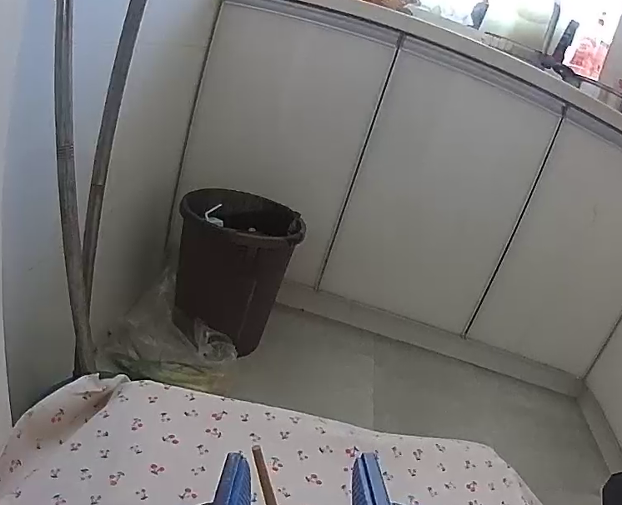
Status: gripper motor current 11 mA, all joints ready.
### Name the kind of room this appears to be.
It looks like a kitchen with pale cabinets and a tiled floor.

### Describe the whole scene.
A dark open bin stands on a grey tiled floor in front of pale cabinet doors, with a clear plastic bag beside it and two long poles leaning at the left. Various items sit on the counter above the cabinets. In the foreground, blue gripper fingers and a thin brown stick are over a pale cloth with a small red cherry-like print.

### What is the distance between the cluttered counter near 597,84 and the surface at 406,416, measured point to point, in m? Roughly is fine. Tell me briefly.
Between the cluttered counter near 597,84 and the surface at 406,416, the distance is 1.02 metres.

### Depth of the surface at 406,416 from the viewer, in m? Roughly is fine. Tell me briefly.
The surface at 406,416 has a depth from the camera of 1.08 metres.

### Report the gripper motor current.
The gripper motor current is 11 mA.

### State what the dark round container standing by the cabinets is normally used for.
Holding trash

